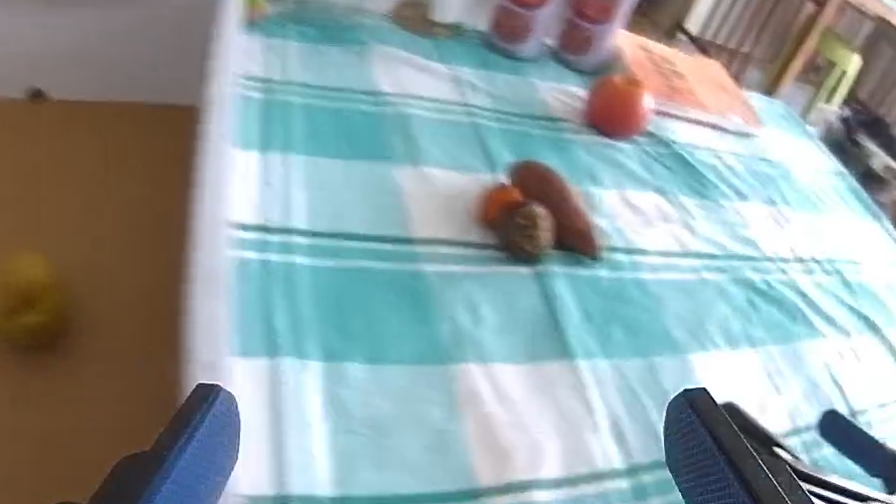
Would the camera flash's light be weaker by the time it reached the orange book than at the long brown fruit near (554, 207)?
yes
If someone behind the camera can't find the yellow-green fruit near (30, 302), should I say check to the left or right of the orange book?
left
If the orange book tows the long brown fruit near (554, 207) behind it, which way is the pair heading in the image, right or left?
right
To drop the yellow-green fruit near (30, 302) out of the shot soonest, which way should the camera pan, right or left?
right
